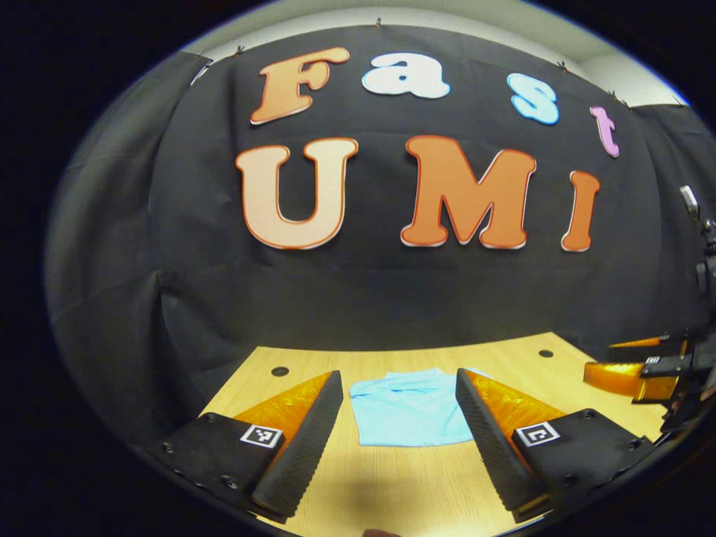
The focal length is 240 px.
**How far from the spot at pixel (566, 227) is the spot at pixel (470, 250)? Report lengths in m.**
0.339

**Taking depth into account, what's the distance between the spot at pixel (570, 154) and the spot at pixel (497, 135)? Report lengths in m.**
0.266

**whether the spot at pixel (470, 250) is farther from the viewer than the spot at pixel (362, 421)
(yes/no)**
yes

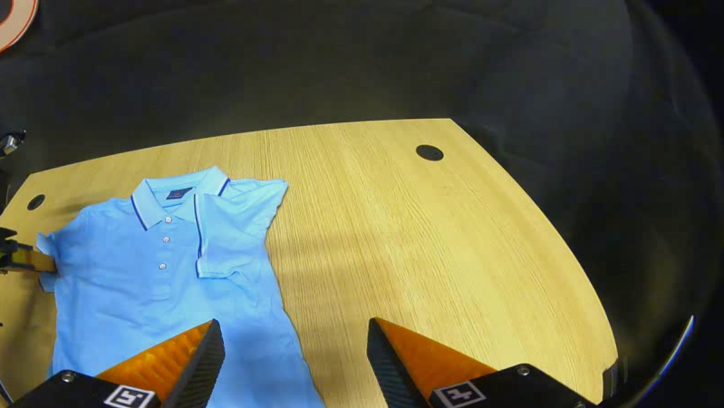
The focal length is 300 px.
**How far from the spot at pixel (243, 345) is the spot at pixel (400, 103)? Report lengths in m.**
0.549

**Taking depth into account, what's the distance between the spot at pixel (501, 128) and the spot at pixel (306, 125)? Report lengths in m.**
0.448

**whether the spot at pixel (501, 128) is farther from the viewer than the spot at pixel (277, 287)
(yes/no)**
yes

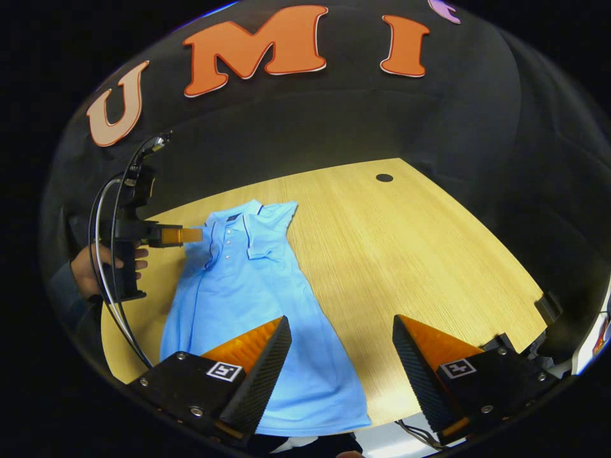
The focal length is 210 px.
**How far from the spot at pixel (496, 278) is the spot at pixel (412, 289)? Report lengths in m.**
0.173

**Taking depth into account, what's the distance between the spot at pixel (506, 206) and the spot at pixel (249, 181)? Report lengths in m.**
0.959

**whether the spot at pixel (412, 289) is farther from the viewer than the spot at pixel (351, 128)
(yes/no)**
no

